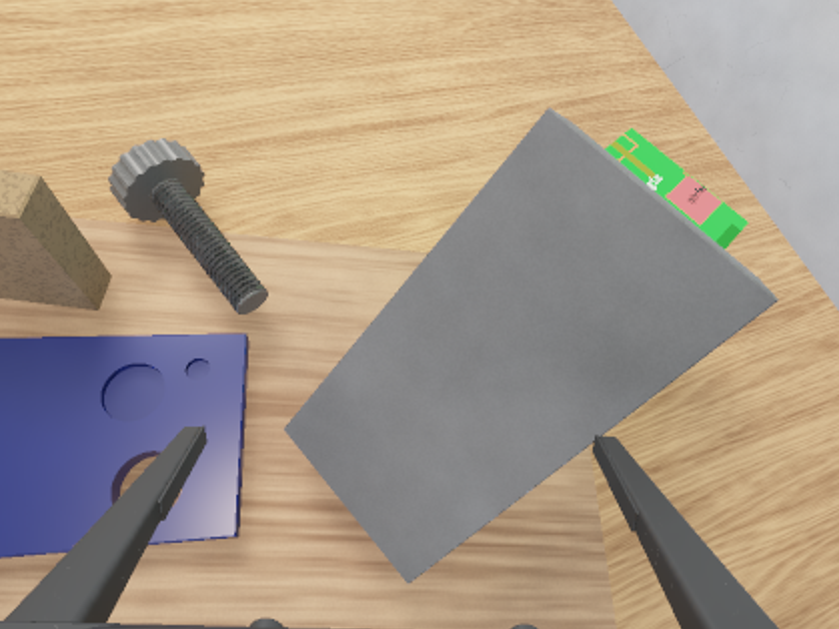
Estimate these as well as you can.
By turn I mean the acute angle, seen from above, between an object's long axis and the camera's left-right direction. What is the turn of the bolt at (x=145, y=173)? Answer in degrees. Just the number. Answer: 48
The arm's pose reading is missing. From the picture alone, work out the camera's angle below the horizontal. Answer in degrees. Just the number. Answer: 64
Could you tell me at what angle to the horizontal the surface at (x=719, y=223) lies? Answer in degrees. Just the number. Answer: 0
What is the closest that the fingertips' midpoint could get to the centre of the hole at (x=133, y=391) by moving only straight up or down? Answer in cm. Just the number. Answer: 10
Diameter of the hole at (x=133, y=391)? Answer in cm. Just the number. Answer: 2
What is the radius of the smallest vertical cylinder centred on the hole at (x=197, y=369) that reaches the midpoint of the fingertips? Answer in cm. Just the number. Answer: 8
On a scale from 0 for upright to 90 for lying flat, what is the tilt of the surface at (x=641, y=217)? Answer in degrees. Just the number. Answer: 38
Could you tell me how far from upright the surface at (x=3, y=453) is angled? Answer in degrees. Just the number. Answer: 90
